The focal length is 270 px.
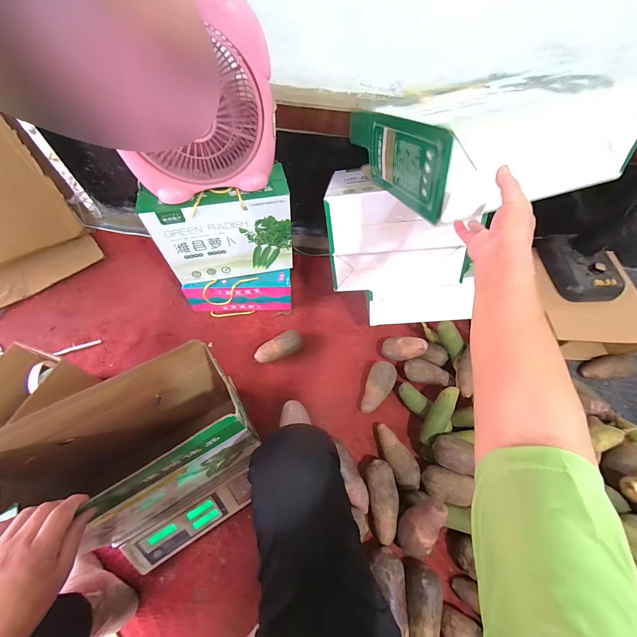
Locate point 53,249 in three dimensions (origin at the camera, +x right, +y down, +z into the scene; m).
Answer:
(-0.978, -0.254, 1.005)

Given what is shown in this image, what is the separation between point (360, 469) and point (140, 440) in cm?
53.1

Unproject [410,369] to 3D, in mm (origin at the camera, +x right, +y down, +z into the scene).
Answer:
(283, 158, 843)

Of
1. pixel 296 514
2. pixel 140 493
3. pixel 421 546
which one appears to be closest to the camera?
pixel 296 514

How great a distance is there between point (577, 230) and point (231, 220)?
1134mm

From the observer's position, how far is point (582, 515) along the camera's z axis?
0.565ft

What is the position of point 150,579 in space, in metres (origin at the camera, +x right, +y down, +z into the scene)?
(-0.372, 0.579, 0.605)

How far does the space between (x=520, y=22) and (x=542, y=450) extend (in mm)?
1118

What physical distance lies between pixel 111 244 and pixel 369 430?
1.279 m

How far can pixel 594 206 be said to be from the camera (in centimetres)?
87.0

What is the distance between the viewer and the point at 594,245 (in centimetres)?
88.7

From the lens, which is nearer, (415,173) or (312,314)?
(415,173)

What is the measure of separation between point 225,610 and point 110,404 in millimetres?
571

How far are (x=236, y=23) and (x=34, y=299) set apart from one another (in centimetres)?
109.0

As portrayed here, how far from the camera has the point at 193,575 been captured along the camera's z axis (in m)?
0.622

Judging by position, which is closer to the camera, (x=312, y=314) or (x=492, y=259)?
(x=492, y=259)

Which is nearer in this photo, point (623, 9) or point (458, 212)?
point (458, 212)

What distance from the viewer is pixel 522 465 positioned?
207 millimetres

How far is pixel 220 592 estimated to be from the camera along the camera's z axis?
2.054ft

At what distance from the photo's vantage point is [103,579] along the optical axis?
54.5cm

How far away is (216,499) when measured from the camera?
649mm

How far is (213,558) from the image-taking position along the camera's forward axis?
2.107 feet

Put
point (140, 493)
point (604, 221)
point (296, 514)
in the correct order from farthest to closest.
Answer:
1. point (604, 221)
2. point (140, 493)
3. point (296, 514)
